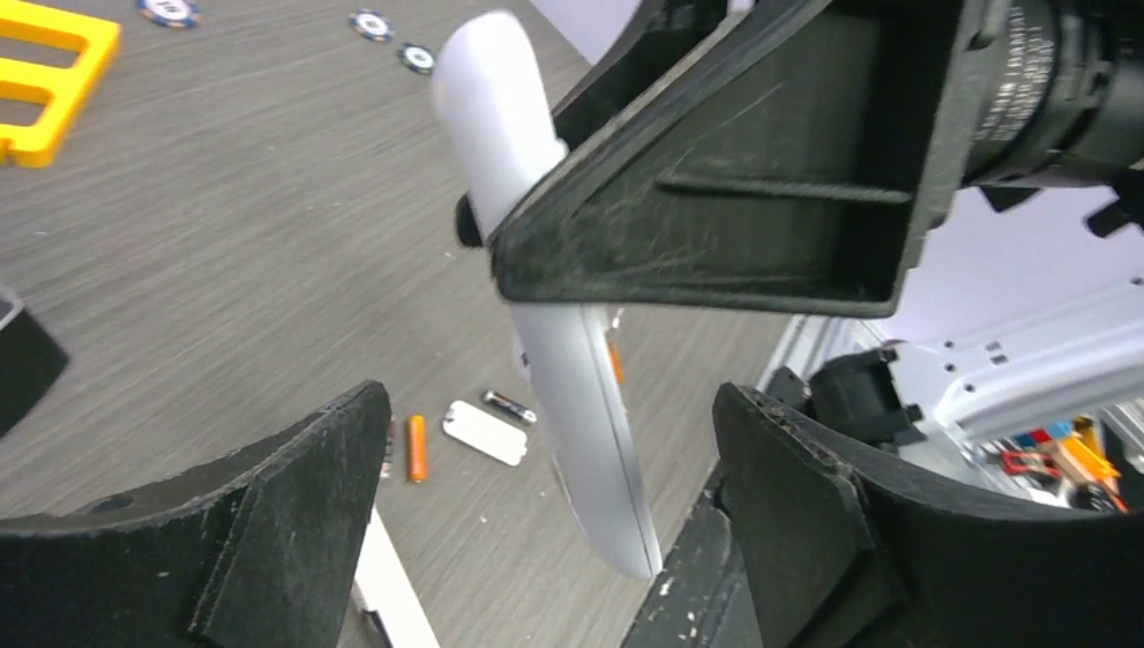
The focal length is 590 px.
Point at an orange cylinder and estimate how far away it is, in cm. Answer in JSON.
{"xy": [414, 428], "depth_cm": 38.8}
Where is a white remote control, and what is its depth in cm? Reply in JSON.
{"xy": [490, 104], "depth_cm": 10.6}
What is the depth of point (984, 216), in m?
0.63
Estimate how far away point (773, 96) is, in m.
0.11
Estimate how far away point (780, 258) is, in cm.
12.3
